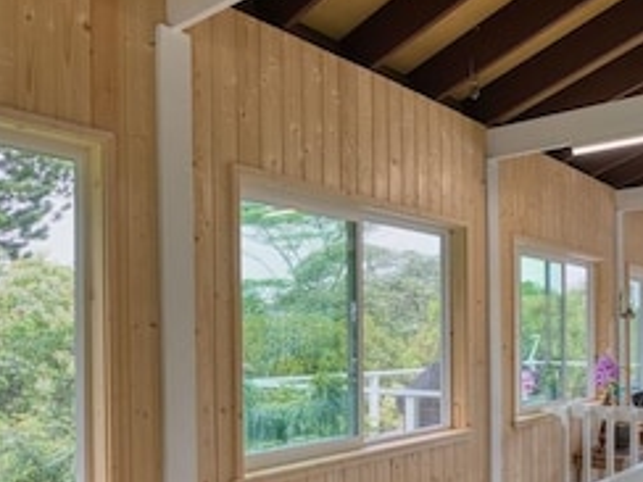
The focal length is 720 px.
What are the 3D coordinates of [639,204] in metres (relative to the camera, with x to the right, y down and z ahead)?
(2.68, -0.27, 6.39)

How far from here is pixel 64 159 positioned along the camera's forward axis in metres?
2.43

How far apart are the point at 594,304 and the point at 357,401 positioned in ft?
11.2

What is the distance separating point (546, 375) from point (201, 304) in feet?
11.0

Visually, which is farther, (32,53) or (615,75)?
(615,75)

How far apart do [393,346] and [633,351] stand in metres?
4.30

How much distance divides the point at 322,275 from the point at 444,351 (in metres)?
1.13

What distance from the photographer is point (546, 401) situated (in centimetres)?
523

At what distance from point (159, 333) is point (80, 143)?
692mm

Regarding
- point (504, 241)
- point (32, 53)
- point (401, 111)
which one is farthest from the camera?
point (504, 241)

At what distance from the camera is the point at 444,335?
416cm

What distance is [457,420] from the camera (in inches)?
162

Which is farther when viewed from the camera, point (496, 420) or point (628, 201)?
point (628, 201)

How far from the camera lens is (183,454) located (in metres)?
2.52

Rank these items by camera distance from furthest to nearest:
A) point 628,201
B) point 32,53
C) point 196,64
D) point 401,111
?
1. point 628,201
2. point 401,111
3. point 196,64
4. point 32,53

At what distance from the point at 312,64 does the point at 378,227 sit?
2.84 ft

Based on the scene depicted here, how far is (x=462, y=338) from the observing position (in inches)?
164

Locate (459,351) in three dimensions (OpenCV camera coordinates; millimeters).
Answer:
(788, 656, 4153)

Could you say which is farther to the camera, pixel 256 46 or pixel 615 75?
pixel 615 75

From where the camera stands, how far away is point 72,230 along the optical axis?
2423 millimetres

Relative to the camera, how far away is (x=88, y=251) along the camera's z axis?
2428 mm

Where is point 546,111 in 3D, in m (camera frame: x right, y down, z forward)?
(1.38, -0.76, 4.68)

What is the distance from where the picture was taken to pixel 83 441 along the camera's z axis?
234 cm
